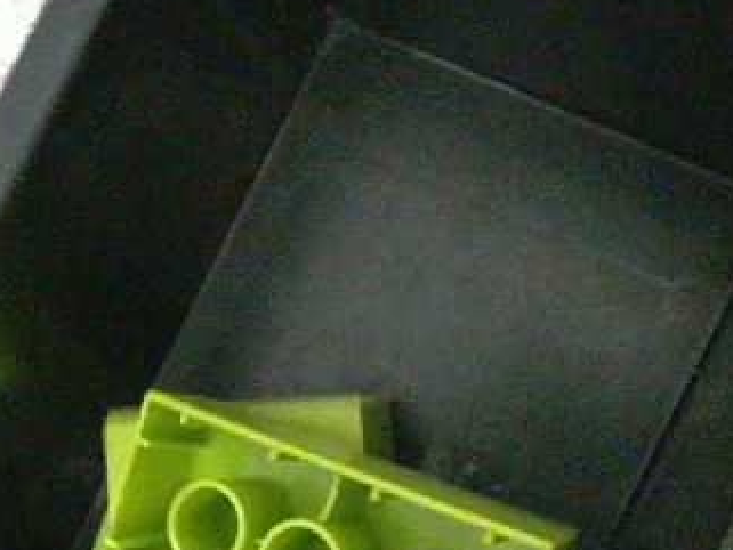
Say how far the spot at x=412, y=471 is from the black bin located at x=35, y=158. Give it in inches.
3.6 in
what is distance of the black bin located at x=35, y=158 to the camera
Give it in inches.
4.9 in
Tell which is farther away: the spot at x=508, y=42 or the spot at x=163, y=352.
The spot at x=163, y=352
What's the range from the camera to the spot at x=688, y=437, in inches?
6.6 in
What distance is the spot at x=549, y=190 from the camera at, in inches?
7.3 in
